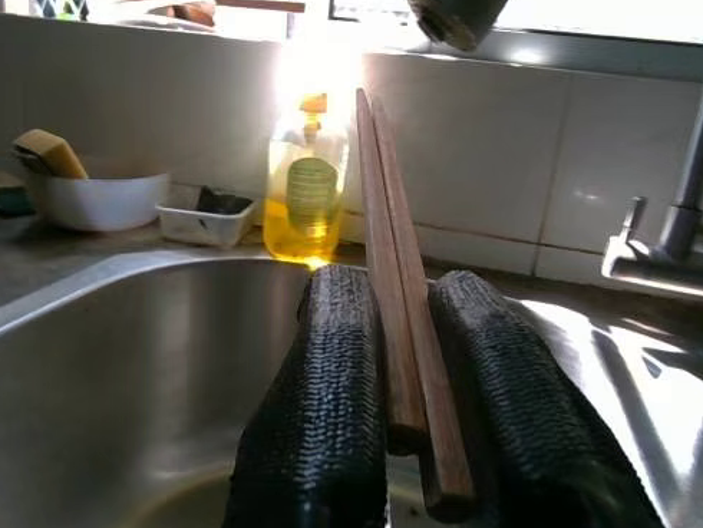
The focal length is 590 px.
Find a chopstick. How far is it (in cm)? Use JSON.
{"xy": [444, 471], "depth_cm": 6.7}
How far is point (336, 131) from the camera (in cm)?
51.9
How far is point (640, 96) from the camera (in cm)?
48.2
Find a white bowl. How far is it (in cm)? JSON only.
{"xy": [102, 205], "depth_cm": 51.3}
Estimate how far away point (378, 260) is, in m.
0.11
